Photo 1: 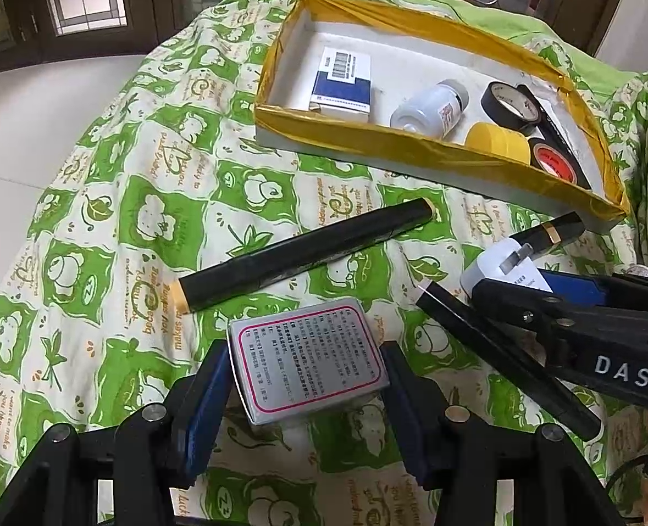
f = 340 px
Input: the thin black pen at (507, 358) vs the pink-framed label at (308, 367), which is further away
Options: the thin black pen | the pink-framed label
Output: the thin black pen
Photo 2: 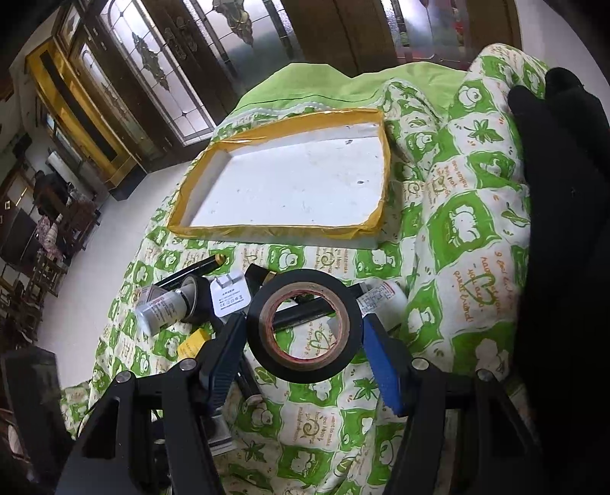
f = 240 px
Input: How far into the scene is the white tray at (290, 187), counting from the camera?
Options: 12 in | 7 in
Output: 12 in
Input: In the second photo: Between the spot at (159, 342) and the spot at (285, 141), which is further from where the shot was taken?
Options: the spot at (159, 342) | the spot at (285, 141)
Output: the spot at (285, 141)
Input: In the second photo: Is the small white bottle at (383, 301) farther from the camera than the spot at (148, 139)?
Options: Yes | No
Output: No
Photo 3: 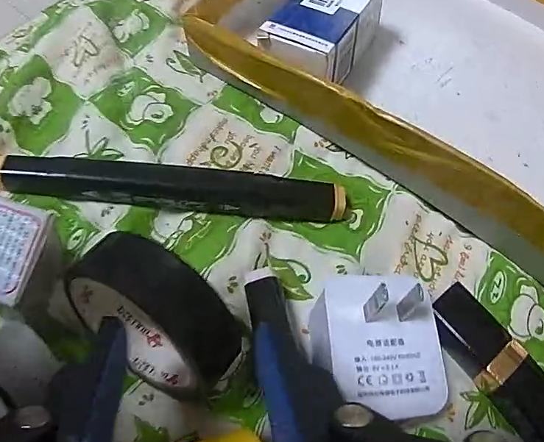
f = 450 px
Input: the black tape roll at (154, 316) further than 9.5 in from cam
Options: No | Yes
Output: No
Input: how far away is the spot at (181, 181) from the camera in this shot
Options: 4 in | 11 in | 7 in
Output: 7 in
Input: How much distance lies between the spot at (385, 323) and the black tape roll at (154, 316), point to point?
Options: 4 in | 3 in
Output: 3 in
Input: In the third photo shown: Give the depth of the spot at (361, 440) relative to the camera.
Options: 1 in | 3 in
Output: 3 in
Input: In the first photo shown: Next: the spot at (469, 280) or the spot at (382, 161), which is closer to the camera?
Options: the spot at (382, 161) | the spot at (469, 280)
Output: the spot at (469, 280)
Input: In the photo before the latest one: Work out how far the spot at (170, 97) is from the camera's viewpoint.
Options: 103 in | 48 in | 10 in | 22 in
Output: 48 in
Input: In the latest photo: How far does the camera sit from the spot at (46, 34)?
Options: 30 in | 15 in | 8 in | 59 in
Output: 8 in
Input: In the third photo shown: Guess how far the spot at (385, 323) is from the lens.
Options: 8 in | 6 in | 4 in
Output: 6 in
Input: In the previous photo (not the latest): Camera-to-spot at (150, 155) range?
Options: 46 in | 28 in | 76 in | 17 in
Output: 76 in
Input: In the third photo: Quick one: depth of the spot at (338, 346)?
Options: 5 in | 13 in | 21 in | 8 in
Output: 5 in
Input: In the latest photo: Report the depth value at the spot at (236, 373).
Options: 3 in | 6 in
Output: 6 in
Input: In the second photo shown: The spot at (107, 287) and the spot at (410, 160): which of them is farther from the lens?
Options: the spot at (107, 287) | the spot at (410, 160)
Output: the spot at (107, 287)
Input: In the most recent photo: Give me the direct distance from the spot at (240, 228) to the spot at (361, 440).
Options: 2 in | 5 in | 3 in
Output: 5 in
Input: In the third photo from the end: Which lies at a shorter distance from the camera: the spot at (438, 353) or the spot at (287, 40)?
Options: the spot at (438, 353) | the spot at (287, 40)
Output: the spot at (438, 353)
